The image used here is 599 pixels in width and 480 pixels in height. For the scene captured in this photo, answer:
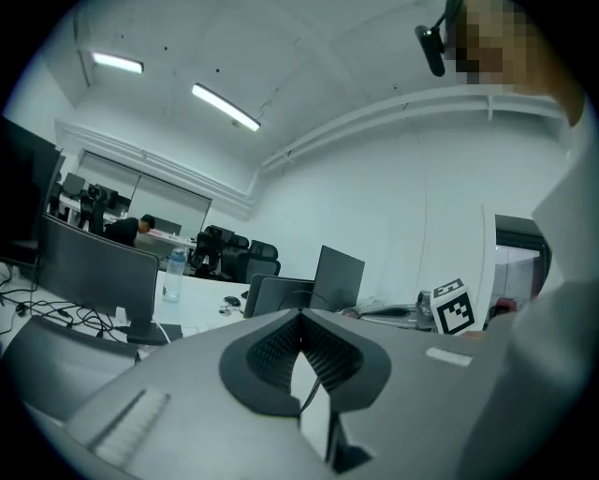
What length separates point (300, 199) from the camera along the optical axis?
7.516ft

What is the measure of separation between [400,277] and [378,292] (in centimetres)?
23.3

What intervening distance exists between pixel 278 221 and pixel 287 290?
201.9 centimetres

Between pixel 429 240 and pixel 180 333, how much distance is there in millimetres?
1601

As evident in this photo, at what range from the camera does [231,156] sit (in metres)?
2.872

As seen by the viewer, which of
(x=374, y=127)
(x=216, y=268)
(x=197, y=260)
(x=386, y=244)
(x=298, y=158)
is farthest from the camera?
(x=298, y=158)

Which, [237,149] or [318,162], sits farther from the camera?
[237,149]

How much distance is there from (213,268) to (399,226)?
280.7 cm

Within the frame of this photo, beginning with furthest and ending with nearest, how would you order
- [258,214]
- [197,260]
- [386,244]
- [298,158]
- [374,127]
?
[258,214] → [298,158] → [197,260] → [374,127] → [386,244]

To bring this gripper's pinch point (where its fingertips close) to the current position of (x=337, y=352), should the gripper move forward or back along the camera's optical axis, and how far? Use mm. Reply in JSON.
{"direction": "back", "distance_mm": 41}

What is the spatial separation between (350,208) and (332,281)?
111.0 centimetres

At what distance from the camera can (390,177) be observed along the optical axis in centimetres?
128.6

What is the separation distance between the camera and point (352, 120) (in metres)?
1.496

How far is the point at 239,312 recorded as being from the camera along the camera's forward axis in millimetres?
668

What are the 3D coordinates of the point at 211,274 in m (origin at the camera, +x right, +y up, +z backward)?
(-1.636, -0.652, -2.357)

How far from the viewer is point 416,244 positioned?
985mm

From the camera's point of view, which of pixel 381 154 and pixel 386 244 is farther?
pixel 381 154

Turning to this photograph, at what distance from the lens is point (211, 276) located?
2315 mm

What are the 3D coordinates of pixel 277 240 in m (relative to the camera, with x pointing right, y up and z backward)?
(-0.366, -0.018, -2.438)

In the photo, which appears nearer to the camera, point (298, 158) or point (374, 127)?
point (374, 127)

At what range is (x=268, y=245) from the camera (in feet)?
4.784

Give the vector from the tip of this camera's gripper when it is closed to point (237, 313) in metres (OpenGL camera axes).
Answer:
(-0.325, -0.332, -0.539)

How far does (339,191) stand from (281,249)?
4.127 ft

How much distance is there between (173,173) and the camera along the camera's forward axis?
2254 millimetres

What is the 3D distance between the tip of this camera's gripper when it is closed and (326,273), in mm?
598

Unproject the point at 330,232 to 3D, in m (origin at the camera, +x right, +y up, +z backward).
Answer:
(0.396, 0.091, -1.692)

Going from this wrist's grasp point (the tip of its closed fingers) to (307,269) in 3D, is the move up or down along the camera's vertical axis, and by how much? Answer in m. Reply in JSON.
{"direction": "down", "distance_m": 0.336}
